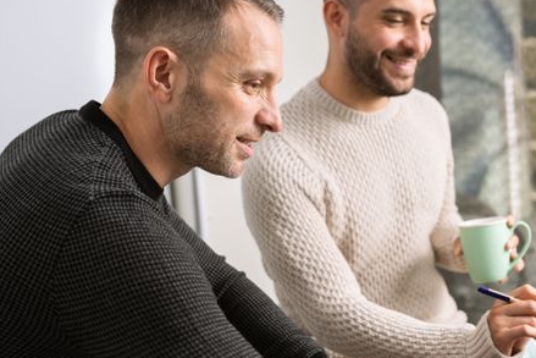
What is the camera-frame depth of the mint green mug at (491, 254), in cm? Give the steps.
Opposite edges: (458, 239), (532, 239)
Physical size across the view ~ 13.7 cm
Size in pixels = 532 - 458 = 74 px
Focal length ~ 860 px
Distance = focal length * physical size / size in pixels = 860 * 13.7 / 74 = 159.2 cm
